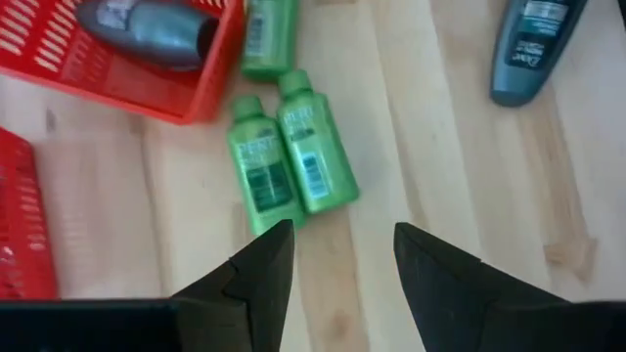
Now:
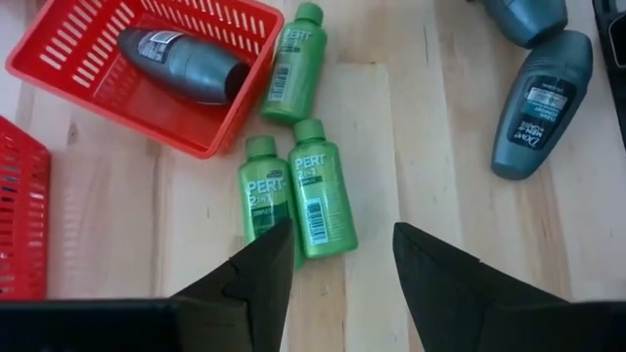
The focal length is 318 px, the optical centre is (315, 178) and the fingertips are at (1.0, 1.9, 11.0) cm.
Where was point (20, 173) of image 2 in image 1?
[3, 170]
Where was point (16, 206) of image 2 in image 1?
[7, 203]
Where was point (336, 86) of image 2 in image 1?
[317, 31]
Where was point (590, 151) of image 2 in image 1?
[594, 63]
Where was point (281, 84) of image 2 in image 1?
[257, 37]
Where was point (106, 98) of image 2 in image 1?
[77, 79]
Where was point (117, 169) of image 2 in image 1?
[104, 152]
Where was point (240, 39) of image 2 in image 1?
out of view
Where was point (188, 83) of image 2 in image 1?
[157, 49]
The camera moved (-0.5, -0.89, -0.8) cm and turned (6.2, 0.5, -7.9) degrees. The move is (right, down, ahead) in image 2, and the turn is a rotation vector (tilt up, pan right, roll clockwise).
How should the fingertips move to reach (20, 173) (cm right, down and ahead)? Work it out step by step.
In image 1: (3, 170)
Lens distortion: small
With the camera's turn undone = (3, 170) rotated by (-6.2, -0.5, 7.9) degrees = (1, 161)
Shift in x = 1 − 20 = -19 px
Pixels from centre = 1 − 315 = -314 px
Depth = (focal length × move right − pixels from centre × move ahead) ÷ shift = (318 × (-0.5) − (-314) × (-0.8)) ÷ (-19) = (-159 − 251.2) ÷ (-19) = -410.2 ÷ (-19) = 21.6 cm
Right of the camera ≈ -20.4 cm
Down from the camera ≈ -0.4 cm
From the fingertips = (right, down, depth) − fingertips = (-20.4, -0.4, 21.6) − (1.0, 1.9, 11.0) = (-21.4, -2.3, 10.6) cm
Is that point where the fingertips would close? no
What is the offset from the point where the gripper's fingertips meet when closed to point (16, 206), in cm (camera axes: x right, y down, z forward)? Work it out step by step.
In image 1: (7, 203)
Lens distortion: small
With the camera's turn undone = (7, 203) rotated by (-6.2, -0.5, 7.9) degrees = (-4, 195)
Shift in x = -4 − 16 = -20 px
Pixels from centre = -4 − 315 = -319 px
Depth = (focal length × move right − pixels from centre × move ahead) ÷ shift = (318 × (-0.5) − (-319) × (-0.8)) ÷ (-20) = (-159 − 255.2) ÷ (-20) = -414.2 ÷ (-20) = 20.7 cm
Right of the camera ≈ -19.8 cm
Down from the camera ≈ 1.8 cm
From the fingertips = (right, down, depth) − fingertips = (-19.8, 1.8, 20.7) − (1.0, 1.9, 11.0) = (-20.8, -0.1, 9.7) cm
Is that point where the fingertips would close? no
